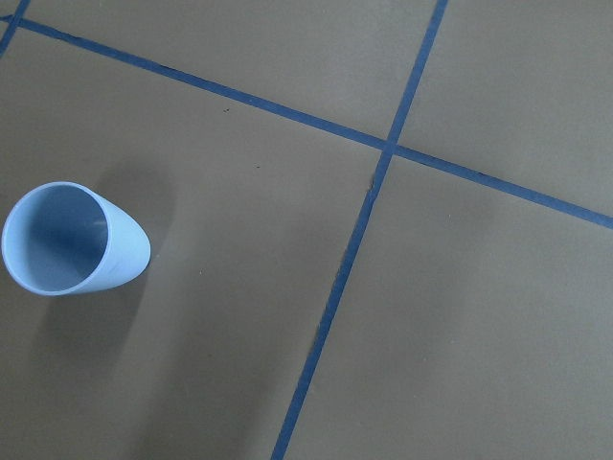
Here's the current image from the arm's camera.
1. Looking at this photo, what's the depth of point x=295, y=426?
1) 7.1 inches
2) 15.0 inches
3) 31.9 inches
2)
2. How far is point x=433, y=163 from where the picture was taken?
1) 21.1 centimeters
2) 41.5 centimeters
2)
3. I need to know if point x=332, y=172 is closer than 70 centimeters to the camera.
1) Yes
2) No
1)
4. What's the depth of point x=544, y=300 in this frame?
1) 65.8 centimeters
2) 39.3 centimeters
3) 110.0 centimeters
2)
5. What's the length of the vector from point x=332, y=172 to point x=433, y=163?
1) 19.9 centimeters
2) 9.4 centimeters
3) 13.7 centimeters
2)
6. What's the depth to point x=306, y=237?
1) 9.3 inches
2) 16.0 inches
2)
